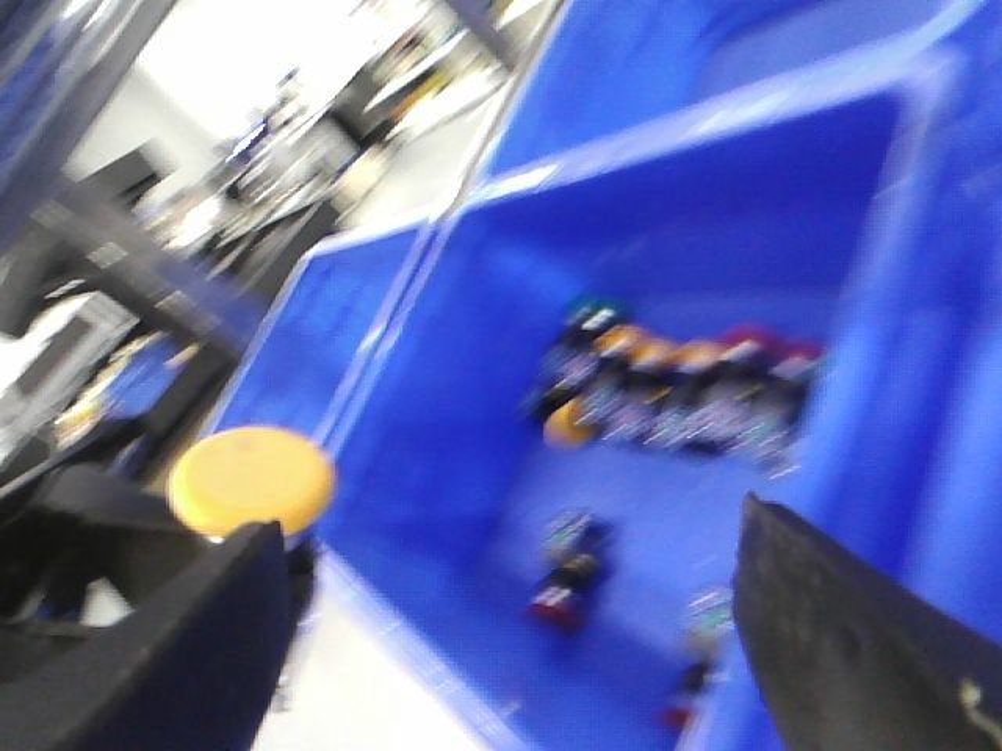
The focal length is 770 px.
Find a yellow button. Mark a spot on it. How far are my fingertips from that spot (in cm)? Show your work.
Where the fingertips would meet: pixel (511, 568), depth ~ 11.7 cm
Yellow button: pixel (255, 473), depth ~ 20.0 cm
Ahead = object depth - fingertip depth = 20.0 - 11.7 = 8.3 cm
Right of the fingertips ~ -6.6 cm
Down from the fingertips ~ -0.2 cm
Straight-line distance = sqrt(ahead**2 + right**2 + down**2) = sqrt(8.3**2 + (-6.6)**2 + (-0.2)**2) = 10.6 cm
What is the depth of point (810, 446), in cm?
25.0
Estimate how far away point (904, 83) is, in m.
0.320
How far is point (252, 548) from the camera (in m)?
0.102
